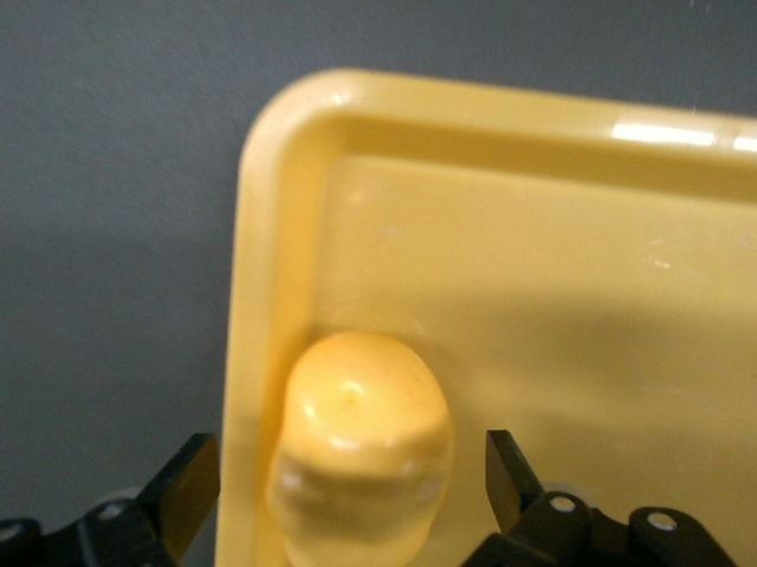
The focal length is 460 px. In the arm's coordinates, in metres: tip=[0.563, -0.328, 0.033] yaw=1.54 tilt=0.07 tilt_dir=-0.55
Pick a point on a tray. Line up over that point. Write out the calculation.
Tray: at (556, 245)
Where the gripper would land: (353, 461)
Error right in the image: about 0.080 m
Error up in the image: about 0.074 m
Image right, in the arm's axes = (cos(yaw), sin(yaw)) = (cos(1.54), sin(1.54)) = (0.031, 1.000)
Image up, in the arm's axes = (-sin(yaw), cos(yaw)) = (-1.000, 0.031)
Move = error right * image right + error up * image up = 0.080 * (0.031, 1.000) + 0.074 * (-1.000, 0.031) = (-0.072, 0.082) m
New position = tip + move = (0.563, -0.328) + (-0.072, 0.082) = (0.491, -0.246) m
Length of the move = sqrt((-0.072)^2 + 0.082^2) = 0.109 m
Lined up before the move (within 0.02 m)? 0.109 >= 0.02, so no
